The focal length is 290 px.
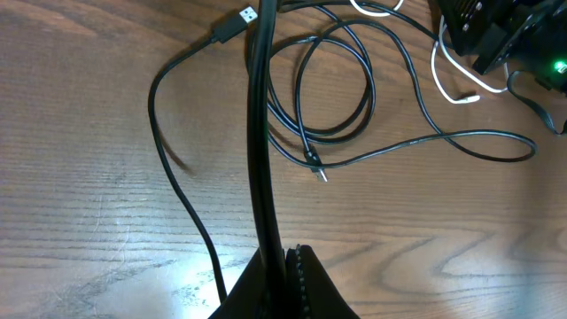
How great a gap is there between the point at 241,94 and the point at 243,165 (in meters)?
0.064

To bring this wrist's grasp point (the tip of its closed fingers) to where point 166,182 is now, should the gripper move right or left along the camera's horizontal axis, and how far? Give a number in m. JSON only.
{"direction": "left", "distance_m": 0.101}

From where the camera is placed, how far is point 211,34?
0.241m

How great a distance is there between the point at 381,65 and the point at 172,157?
0.227 metres

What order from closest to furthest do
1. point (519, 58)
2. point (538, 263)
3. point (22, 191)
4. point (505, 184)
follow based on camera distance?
point (22, 191) < point (519, 58) < point (505, 184) < point (538, 263)

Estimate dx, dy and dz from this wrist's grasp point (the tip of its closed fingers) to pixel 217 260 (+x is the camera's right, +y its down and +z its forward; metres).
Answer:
(-0.063, 0.060, 0.173)

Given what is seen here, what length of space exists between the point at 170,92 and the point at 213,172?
7.6cm

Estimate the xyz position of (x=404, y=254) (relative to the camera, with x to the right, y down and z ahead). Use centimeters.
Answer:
(14.4, 11.5, 34.7)

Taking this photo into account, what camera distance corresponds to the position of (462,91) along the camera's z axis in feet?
1.131

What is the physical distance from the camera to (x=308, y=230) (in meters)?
0.297

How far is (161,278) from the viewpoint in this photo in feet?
0.830

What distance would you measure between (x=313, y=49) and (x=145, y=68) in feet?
0.480

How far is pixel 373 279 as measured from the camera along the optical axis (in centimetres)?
33.5

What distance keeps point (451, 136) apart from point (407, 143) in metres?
0.067

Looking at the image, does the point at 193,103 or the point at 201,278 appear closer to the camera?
the point at 193,103

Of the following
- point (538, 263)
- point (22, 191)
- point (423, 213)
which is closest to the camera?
point (22, 191)

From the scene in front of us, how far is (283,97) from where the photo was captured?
0.269m

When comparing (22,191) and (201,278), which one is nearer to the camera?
(22,191)

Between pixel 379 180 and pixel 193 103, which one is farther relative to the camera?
pixel 379 180

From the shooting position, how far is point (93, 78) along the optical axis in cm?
21.6

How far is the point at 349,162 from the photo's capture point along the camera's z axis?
30.2cm

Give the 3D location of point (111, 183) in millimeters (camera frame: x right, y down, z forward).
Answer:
(-140, 19, 230)

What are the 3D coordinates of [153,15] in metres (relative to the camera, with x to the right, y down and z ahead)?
(-0.104, -0.114, 0.225)

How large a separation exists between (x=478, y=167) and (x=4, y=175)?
48.2 centimetres

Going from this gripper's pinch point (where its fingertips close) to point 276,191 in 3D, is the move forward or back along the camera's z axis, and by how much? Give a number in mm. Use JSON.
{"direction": "forward", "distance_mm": 184}

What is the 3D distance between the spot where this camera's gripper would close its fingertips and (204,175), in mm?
175

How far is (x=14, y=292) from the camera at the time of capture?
217 mm
